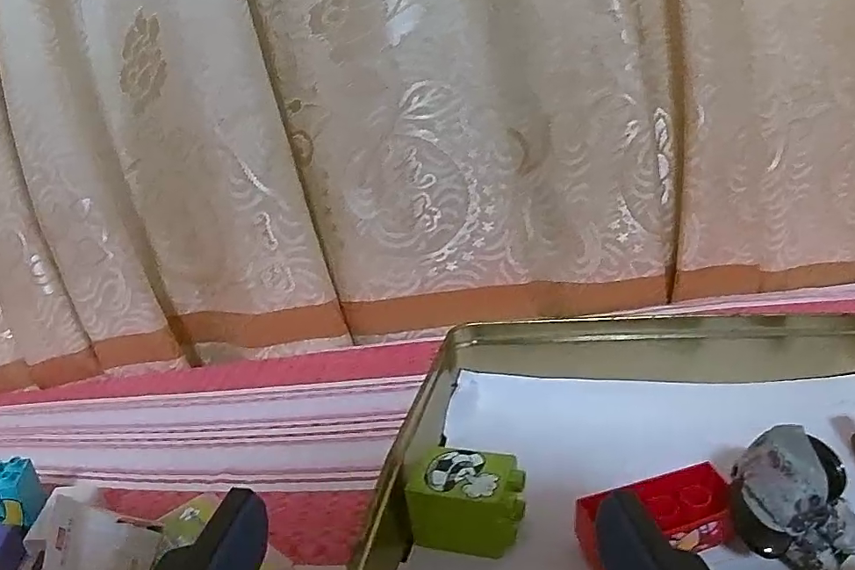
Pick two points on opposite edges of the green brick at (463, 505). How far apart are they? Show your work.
Real size ≈ 4.3 cm
Opposite edges: (457, 552), (471, 450)
Size in pixels = √((471 − 457)² + (552 − 450)²) = 103 px
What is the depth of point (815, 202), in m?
0.380
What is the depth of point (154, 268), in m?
0.423
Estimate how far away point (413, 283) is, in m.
0.423
